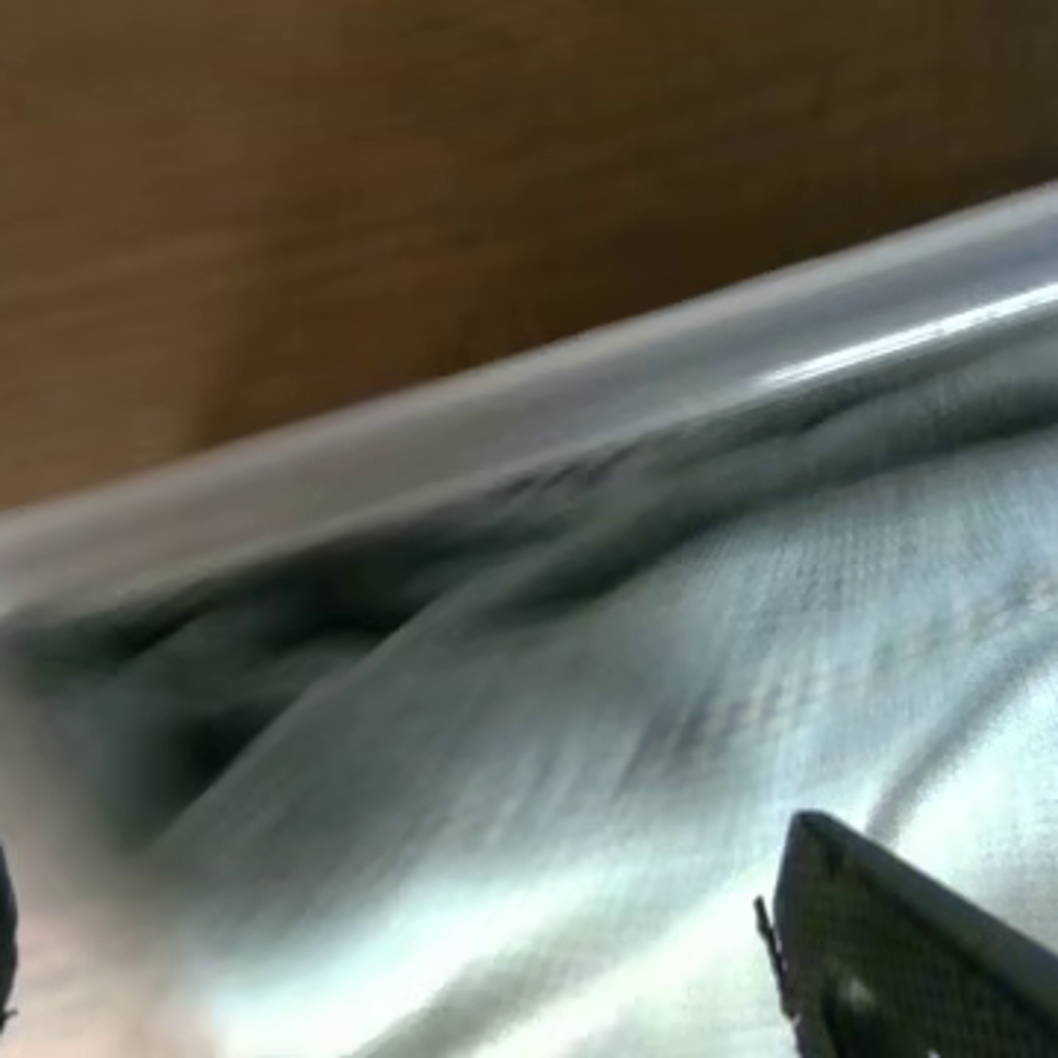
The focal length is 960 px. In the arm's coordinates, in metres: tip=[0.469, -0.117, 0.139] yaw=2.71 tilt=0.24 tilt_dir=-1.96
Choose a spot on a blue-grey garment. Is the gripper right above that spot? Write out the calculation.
Blue-grey garment: pixel (933, 603)
Where the gripper would land: (408, 544)
Offset right in the image ≈ 0.129 m
Offset up in the image ≈ -0.012 m
Image right, in the arm's axes = (cos(yaw), sin(yaw)) = (cos(2.71), sin(2.71)) = (-0.908, 0.418)
Image up, in the arm's axes = (-sin(yaw), cos(yaw)) = (-0.418, -0.908)
Move = offset right × image right + offset up × image up = 0.129 × (-0.908, 0.418) + (-0.012) × (-0.418, -0.908) = (-0.112, 0.065) m
New position = tip + move = (0.469, -0.117) + (-0.112, 0.065) = (0.357, -0.052) m
Length of the move = √((-0.112)² + 0.065²) = 0.129 m
Lined up (within 0.02 m)? 0.129 ≥ 0.02, so no
